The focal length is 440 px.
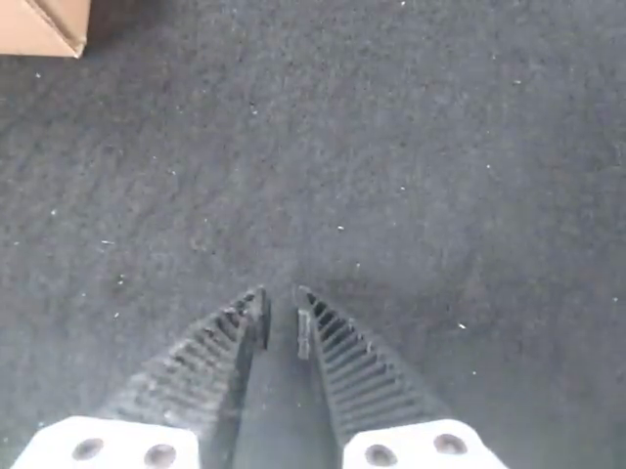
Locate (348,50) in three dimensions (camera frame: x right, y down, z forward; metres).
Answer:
(0.015, -0.066, 0.163)

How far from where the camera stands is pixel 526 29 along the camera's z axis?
6.37 inches

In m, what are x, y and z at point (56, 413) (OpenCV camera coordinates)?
(-0.085, 0.062, 0.150)

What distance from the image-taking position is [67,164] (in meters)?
0.16

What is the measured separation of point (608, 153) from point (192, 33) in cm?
15.5

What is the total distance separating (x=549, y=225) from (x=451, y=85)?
0.06 m

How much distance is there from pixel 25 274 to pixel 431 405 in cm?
14.2

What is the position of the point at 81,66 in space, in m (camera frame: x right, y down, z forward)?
(-0.083, -0.060, 0.164)

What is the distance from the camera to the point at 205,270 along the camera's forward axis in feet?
0.51

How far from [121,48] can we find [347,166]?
0.09 metres

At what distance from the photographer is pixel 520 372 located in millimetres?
149

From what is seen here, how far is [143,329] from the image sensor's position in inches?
6.01

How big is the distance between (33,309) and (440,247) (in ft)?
0.47

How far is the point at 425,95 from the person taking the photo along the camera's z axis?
16.0 centimetres

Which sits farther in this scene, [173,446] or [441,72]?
[441,72]

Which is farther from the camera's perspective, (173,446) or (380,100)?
(380,100)

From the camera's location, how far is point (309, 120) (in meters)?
0.16

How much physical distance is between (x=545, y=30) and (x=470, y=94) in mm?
37

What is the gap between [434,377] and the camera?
14.9cm

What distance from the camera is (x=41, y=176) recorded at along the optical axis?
16.0 centimetres

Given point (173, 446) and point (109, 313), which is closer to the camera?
point (173, 446)
